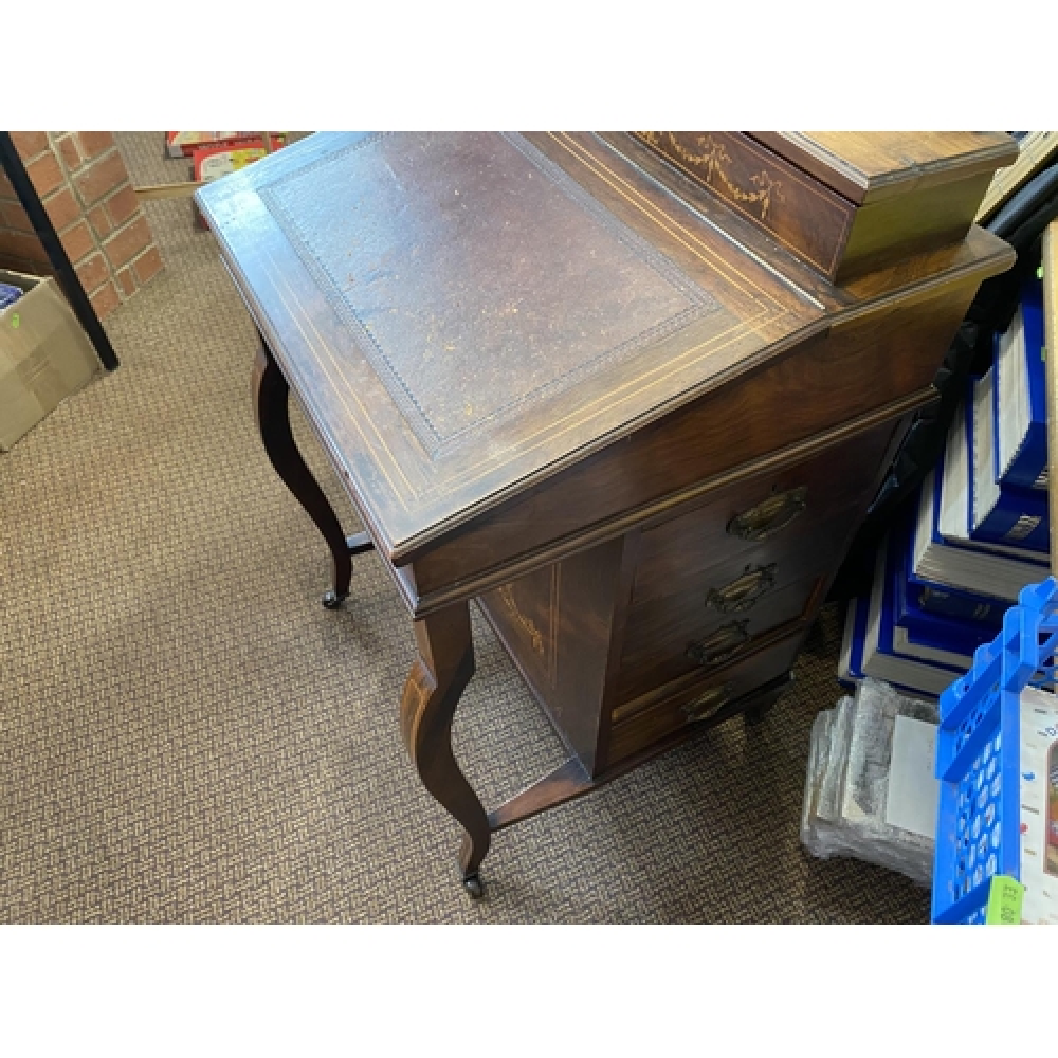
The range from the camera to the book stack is 1.42 metres.
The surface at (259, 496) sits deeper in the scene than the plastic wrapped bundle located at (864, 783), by 0.55 metres.
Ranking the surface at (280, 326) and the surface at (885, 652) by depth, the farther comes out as the surface at (885, 652).
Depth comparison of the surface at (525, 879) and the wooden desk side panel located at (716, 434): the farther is the surface at (525, 879).
